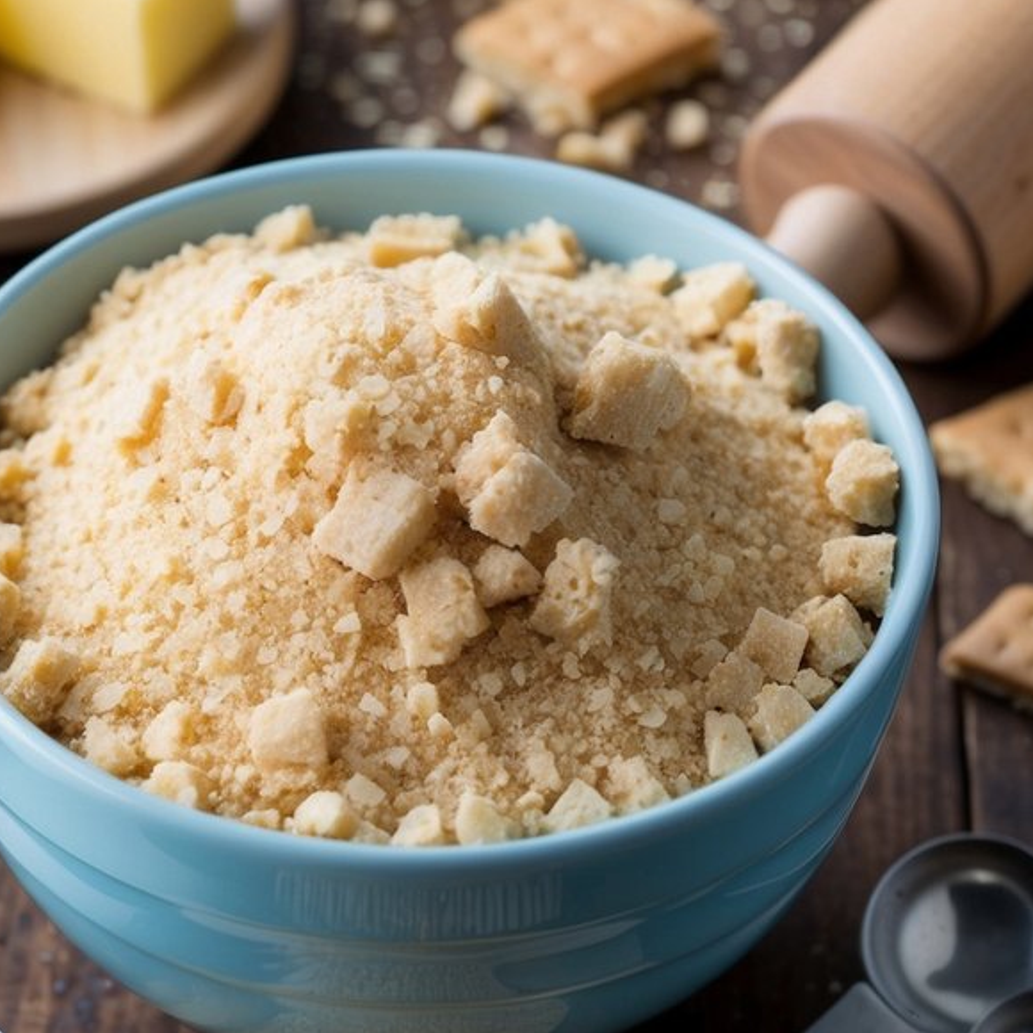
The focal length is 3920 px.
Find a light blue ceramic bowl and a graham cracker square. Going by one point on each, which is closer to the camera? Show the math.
Light blue ceramic bowl: pixel (398, 907), depth: about 52.5 cm
Graham cracker square: pixel (590, 40), depth: about 73.7 cm
Depths: 52.5 < 73.7
Answer: light blue ceramic bowl
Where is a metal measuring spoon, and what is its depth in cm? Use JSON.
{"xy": [907, 992], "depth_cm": 59.8}
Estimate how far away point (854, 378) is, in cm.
58.6
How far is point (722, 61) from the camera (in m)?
0.75
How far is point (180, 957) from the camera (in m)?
0.55
